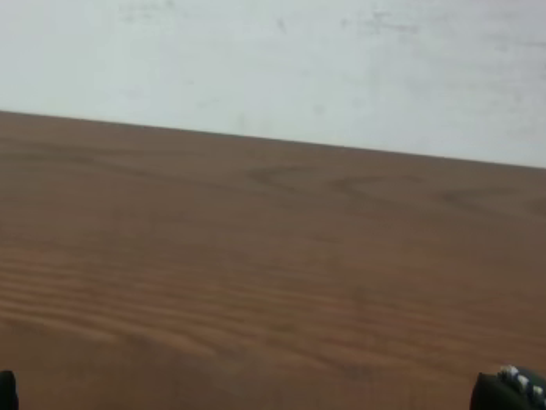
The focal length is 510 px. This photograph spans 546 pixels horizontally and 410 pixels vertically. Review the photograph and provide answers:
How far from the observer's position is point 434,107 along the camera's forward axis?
1.964 ft

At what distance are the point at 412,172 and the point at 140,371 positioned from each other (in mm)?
387

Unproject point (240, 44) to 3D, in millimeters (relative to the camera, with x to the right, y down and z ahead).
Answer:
(-38, -180, 575)

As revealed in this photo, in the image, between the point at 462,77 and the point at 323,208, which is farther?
the point at 462,77

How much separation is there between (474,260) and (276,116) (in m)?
0.286

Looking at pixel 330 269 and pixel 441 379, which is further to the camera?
pixel 330 269

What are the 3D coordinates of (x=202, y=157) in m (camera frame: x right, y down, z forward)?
(-0.079, -0.053, 0.563)

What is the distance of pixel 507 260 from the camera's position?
0.444 m

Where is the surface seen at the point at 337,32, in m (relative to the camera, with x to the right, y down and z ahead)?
(0.069, -0.189, 0.563)

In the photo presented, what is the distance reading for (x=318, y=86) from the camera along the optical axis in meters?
0.594

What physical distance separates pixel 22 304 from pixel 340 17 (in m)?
0.424

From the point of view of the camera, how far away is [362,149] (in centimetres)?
62.3

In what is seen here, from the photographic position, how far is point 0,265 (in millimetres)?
374

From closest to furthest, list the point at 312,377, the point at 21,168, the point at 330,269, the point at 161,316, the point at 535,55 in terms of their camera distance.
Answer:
the point at 312,377 < the point at 161,316 < the point at 330,269 < the point at 21,168 < the point at 535,55

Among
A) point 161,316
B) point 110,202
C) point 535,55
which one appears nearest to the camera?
point 161,316

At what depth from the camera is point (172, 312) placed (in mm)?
349

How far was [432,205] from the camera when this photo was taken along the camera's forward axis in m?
0.517

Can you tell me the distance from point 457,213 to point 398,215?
0.061 metres

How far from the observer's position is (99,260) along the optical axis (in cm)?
39.2

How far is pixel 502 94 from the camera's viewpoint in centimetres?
58.8

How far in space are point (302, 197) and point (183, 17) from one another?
9.67 inches

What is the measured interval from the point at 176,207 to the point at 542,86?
42.7 cm

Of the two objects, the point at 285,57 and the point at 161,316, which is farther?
the point at 285,57
